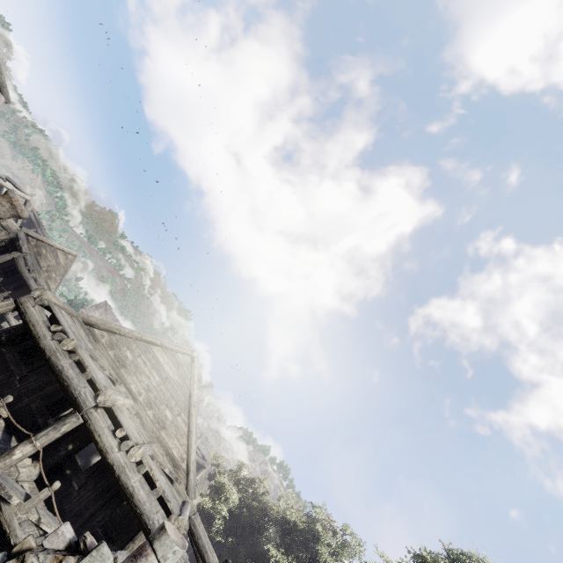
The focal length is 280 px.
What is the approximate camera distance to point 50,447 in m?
9.08

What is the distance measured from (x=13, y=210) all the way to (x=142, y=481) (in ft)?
25.1

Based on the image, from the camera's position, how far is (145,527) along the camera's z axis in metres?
7.45

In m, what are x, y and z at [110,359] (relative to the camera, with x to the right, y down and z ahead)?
(-7.02, 3.20, 11.55)

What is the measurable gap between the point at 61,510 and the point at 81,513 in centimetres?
56

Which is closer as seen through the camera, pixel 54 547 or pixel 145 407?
pixel 54 547

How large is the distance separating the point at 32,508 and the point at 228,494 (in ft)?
45.1

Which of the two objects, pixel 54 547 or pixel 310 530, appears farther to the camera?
pixel 310 530

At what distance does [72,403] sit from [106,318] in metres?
35.9

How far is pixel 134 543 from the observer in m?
8.65

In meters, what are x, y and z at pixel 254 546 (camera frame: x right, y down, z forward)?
(-1.76, 17.45, 18.52)

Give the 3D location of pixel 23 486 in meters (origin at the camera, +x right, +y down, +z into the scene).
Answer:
(-7.05, 5.59, 7.69)

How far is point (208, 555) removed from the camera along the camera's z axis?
9266 mm

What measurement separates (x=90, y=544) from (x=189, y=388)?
644cm

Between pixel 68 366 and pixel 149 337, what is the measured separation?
12.4ft

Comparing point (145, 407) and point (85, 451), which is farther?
point (85, 451)

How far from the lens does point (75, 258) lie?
26203mm

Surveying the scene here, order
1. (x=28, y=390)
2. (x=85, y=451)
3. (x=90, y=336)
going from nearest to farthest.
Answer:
(x=28, y=390), (x=90, y=336), (x=85, y=451)

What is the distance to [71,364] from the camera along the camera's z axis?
8.85 meters

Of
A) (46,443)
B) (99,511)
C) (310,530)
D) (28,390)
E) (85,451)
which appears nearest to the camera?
(46,443)

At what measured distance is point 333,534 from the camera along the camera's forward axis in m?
17.3

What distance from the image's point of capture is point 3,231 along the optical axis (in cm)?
2058

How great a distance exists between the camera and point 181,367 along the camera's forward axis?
12.3 m
